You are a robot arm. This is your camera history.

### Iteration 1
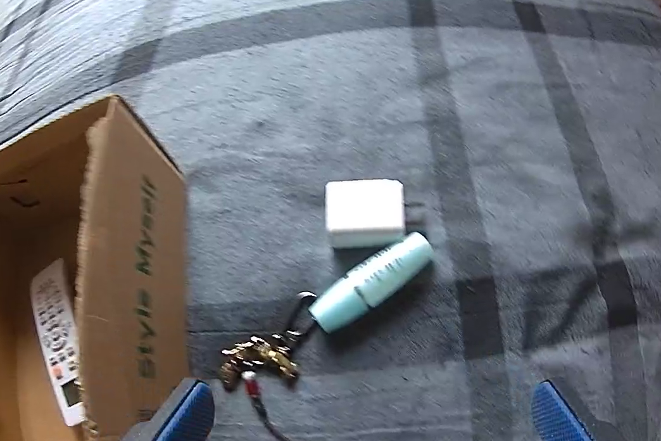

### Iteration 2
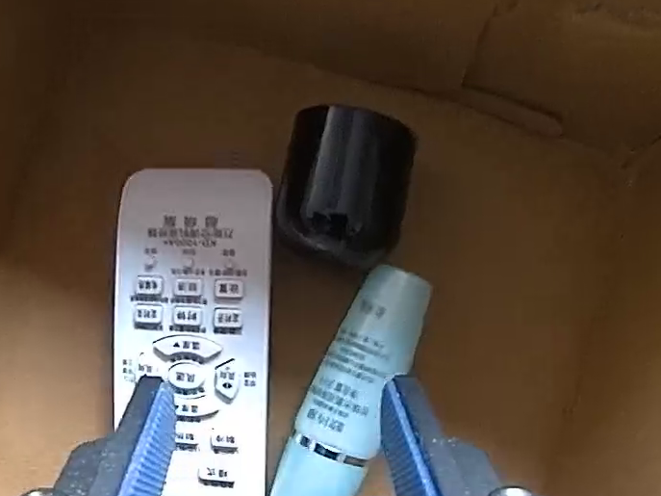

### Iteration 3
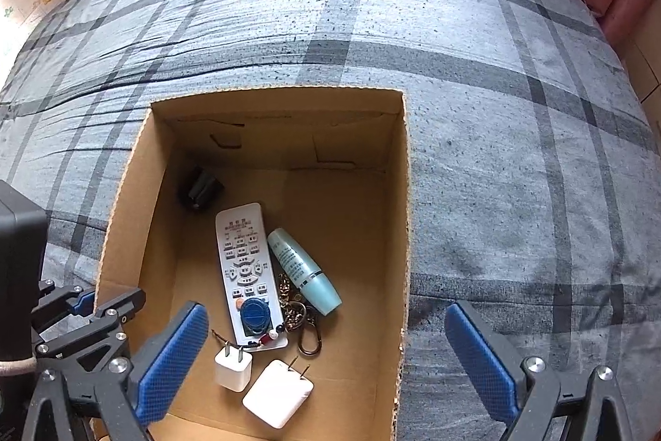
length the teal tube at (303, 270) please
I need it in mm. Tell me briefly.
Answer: 86 millimetres end to end.
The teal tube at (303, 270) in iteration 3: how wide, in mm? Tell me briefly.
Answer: Around 26 millimetres across.
